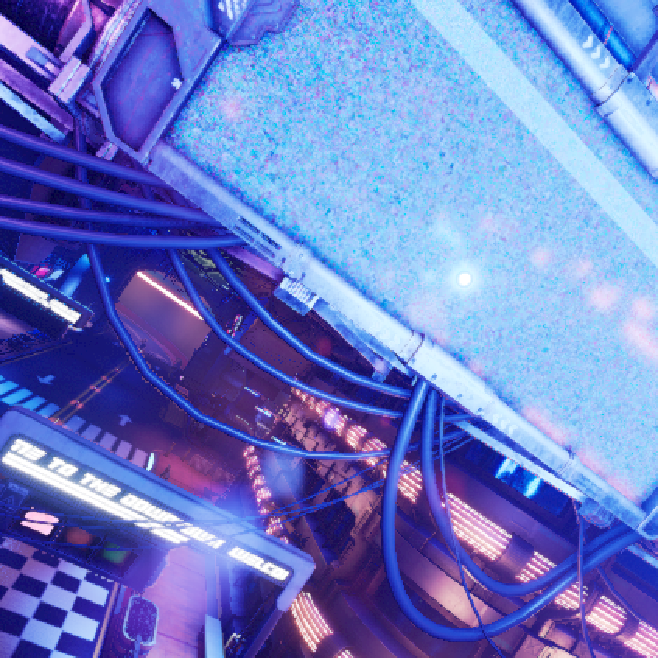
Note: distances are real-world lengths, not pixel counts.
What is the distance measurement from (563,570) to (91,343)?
184 feet

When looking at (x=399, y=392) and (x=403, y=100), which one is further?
(x=399, y=392)

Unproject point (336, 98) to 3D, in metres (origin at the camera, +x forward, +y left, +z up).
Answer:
(4.26, -0.08, 1.81)

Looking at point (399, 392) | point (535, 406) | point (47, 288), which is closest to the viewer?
point (535, 406)

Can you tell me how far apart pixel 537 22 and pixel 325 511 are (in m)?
17.2

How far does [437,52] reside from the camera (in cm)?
430

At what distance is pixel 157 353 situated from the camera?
78116 mm

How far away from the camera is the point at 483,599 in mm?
11306

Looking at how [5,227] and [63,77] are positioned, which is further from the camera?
[5,227]

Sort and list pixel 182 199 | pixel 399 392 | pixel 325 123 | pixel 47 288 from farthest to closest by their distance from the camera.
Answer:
pixel 47 288, pixel 399 392, pixel 182 199, pixel 325 123

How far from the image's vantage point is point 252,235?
4217mm

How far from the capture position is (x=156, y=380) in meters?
6.50

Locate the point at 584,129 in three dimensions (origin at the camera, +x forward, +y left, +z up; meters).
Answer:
(4.59, -2.30, 1.76)

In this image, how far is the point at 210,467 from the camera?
3463cm

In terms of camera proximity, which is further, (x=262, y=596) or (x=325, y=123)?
(x=262, y=596)

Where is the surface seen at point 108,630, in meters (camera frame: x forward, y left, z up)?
(14.80, 6.81, -9.37)

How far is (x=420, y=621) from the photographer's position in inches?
265

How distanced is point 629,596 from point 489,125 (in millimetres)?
13055

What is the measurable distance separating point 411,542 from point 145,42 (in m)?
12.0

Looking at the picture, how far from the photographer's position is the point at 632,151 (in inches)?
183

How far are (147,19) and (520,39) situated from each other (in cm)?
292

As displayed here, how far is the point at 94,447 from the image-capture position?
746 cm

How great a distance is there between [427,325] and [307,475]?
1739 centimetres
